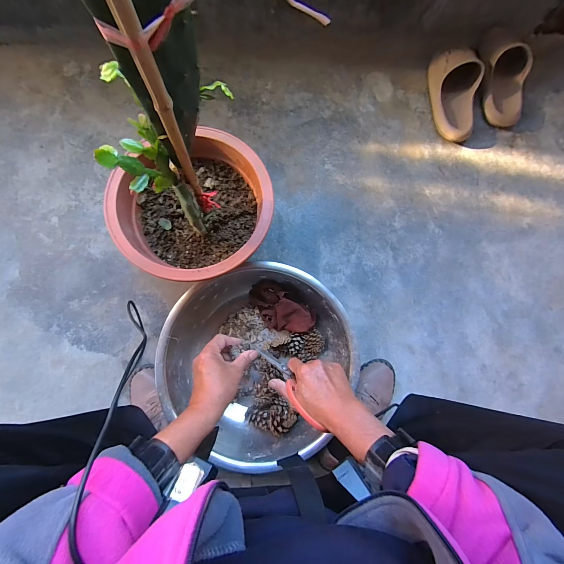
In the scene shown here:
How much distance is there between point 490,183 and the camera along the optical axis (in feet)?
2.269

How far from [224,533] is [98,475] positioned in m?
0.146

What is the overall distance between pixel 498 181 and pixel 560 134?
0.212m

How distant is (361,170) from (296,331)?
17.26 inches

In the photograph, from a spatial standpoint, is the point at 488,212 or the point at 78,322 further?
the point at 488,212

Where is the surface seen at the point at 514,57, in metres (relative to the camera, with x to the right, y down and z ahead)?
(0.580, -0.560, 0.686)

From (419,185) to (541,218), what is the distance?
312mm

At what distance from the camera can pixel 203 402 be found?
0.361 metres

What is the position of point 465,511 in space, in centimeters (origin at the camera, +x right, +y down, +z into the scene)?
(16.9, 21.1, 25.3)

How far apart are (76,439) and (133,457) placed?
125mm

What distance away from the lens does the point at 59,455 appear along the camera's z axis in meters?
0.314

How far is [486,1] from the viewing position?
0.670 m

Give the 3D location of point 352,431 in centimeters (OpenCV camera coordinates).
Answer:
(8.8, 18.7, 34.2)

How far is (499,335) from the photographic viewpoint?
0.643 meters

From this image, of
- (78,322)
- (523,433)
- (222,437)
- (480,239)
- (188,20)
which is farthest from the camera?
(480,239)

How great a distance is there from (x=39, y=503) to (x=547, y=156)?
111.3 cm

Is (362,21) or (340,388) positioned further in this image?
(362,21)

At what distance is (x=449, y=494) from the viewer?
263mm

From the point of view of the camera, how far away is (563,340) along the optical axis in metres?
0.645

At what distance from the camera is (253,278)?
0.614m

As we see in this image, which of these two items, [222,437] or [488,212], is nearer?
[222,437]

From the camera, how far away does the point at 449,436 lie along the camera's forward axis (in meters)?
0.384

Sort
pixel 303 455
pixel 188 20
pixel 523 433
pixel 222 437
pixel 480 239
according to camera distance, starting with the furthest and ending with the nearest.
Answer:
pixel 480 239 > pixel 222 437 > pixel 303 455 > pixel 523 433 > pixel 188 20
